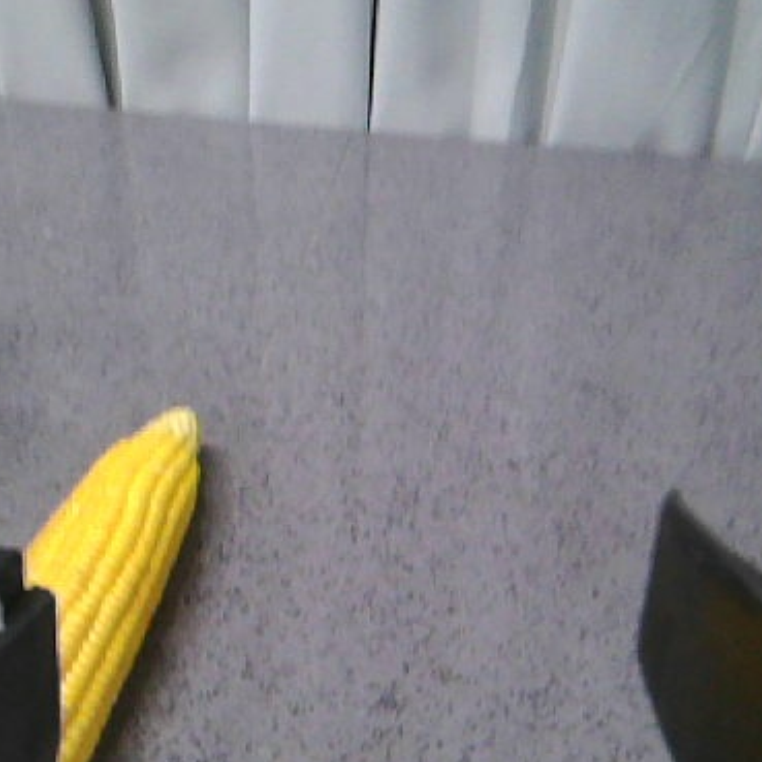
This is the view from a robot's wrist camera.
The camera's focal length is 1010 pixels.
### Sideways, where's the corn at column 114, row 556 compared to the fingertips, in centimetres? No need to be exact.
left: 7 centimetres

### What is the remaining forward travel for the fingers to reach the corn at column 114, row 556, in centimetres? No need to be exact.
around 19 centimetres

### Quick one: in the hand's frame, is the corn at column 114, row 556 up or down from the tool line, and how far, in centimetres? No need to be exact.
down: 12 centimetres

